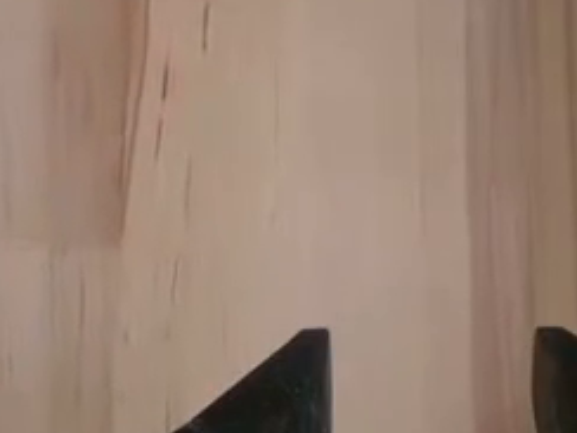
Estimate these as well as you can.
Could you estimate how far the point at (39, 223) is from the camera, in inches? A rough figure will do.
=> 8
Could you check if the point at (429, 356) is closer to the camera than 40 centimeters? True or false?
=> True
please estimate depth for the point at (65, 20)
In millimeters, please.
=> 205
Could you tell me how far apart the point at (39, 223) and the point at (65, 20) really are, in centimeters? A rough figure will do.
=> 5
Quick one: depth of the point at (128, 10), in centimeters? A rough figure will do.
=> 21
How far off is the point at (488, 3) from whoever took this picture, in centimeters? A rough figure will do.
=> 27
